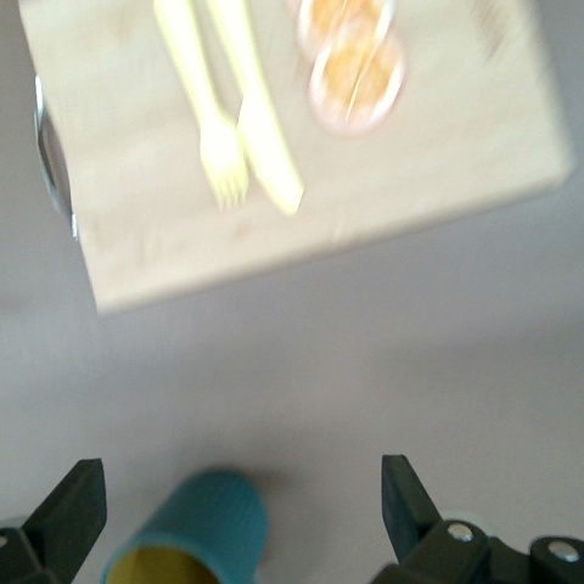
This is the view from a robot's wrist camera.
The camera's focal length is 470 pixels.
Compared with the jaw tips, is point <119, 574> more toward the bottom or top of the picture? Point <119, 574> is closer to the bottom edge than the jaw tips.
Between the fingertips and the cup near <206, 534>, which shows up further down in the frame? In the frame, the cup near <206, 534> appears further down.
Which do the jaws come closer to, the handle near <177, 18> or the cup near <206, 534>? In the comparison of the handle near <177, 18> and the cup near <206, 534>, the gripper's nearest is the cup.
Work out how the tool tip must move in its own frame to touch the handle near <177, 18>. Measured from the fingertips in the gripper's own frame, the handle near <177, 18> lies 52 mm left, 222 mm up and 170 mm forward.
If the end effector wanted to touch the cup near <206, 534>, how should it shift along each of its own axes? The fingertips will meet the cup near <206, 534> after a gripper-frame move of 28 mm left, 90 mm down and 95 mm forward.
